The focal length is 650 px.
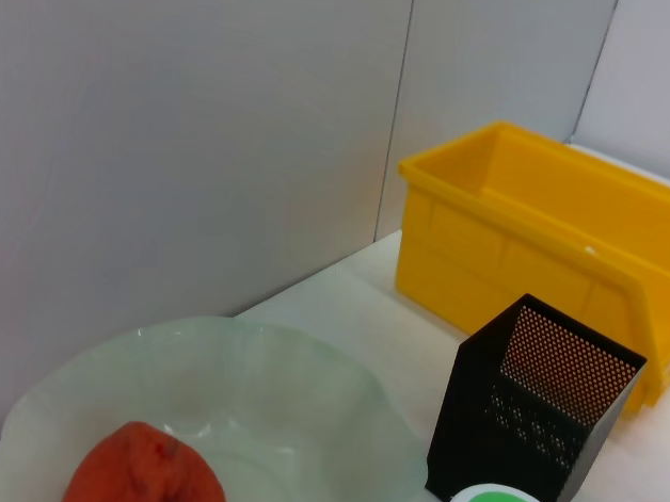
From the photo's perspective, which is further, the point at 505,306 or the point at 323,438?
the point at 505,306

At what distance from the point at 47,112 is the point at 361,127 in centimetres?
25.6

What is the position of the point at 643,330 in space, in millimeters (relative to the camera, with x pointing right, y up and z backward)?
(182, -47, -390)

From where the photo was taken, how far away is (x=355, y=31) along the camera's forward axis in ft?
1.50

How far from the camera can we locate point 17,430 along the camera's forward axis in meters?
0.33

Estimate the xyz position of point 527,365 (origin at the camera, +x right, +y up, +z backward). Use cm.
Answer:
(11.6, -6.9, -39.4)

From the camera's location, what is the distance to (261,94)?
416 millimetres

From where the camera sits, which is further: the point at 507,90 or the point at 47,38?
the point at 507,90

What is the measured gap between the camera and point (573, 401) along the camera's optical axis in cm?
38.0

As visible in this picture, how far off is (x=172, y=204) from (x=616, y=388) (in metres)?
0.28

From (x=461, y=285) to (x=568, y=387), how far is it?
0.13m

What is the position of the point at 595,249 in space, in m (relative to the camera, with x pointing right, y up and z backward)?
(0.213, 0.001, -0.538)

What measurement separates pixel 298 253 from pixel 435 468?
0.21 meters

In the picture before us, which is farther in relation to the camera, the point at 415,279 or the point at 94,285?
the point at 415,279

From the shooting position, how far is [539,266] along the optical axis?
43.6cm

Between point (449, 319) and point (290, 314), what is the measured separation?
126mm

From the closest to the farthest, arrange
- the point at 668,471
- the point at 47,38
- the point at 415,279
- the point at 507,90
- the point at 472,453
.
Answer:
the point at 47,38, the point at 472,453, the point at 668,471, the point at 415,279, the point at 507,90

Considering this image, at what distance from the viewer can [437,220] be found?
0.48 meters

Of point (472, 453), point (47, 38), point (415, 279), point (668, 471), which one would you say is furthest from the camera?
point (415, 279)

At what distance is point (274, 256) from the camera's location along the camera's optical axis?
0.51 m

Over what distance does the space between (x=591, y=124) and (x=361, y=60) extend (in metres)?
0.49

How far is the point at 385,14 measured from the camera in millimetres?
475

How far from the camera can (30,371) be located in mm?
380
